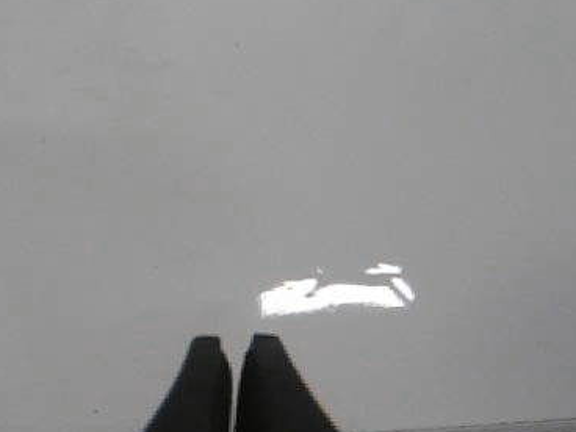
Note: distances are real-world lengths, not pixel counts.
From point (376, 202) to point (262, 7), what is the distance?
5.0 centimetres

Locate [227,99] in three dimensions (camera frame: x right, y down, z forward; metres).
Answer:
(-0.013, -0.025, 0.166)

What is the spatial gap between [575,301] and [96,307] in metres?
0.10

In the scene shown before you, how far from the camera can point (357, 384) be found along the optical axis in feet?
0.54

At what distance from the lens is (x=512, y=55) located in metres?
0.17

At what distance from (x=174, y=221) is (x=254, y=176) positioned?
0.065ft

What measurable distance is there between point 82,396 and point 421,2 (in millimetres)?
111

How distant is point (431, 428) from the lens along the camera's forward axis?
0.17 meters

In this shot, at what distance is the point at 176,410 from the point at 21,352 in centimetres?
8.1

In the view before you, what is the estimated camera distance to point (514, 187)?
0.552 feet

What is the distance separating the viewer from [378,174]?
16.7cm

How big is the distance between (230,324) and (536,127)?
0.08 metres

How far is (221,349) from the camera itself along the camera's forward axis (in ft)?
0.35

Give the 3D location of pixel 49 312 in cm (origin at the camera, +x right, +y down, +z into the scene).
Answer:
(-5.0, 2.0, 16.0)

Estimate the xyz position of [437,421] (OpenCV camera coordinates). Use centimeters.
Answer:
(3.0, 4.2, 16.5)

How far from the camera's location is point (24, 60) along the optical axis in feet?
0.54

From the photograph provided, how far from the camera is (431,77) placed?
0.554 feet

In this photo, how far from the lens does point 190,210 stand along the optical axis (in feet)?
0.54
